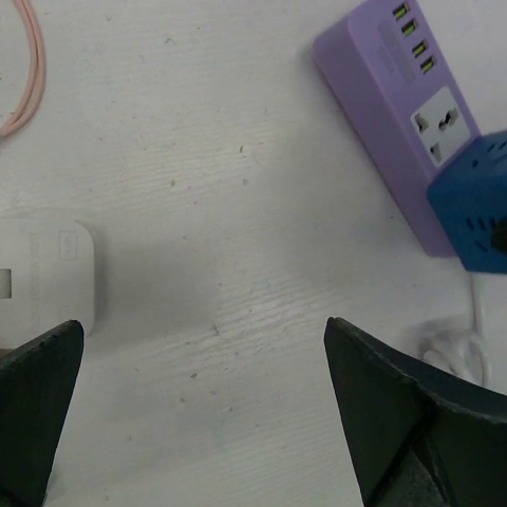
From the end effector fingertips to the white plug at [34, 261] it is 0.11 metres.
